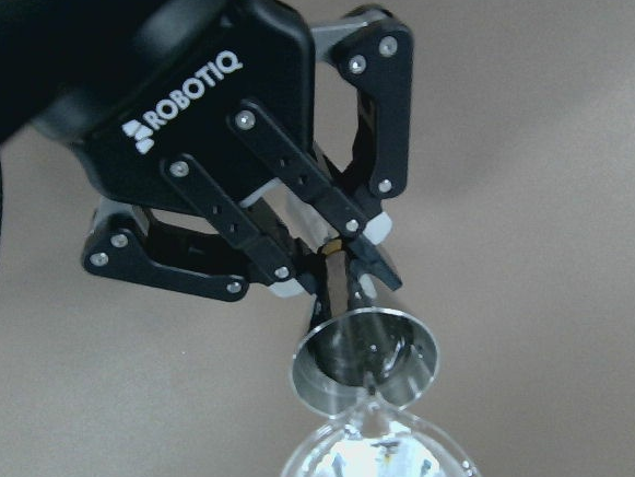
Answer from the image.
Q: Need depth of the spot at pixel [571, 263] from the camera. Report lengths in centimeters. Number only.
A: 32.6
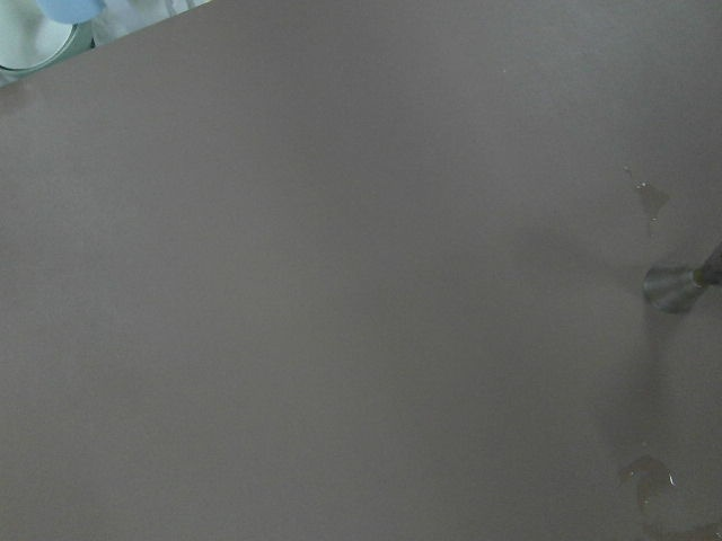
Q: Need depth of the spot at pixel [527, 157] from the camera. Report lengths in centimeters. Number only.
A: 44.6
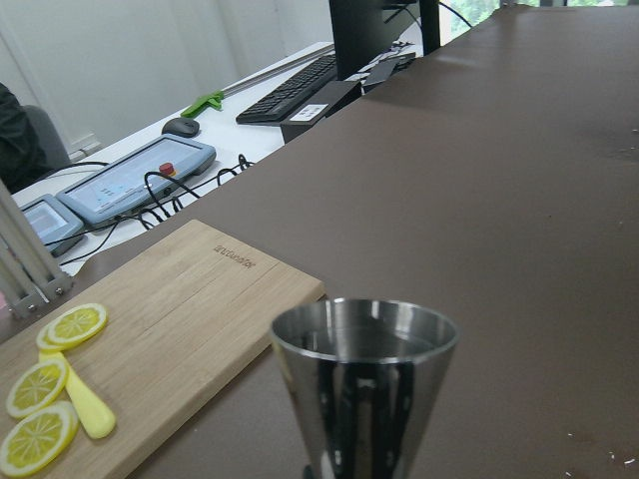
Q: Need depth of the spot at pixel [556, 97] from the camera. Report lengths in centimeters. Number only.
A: 71.8
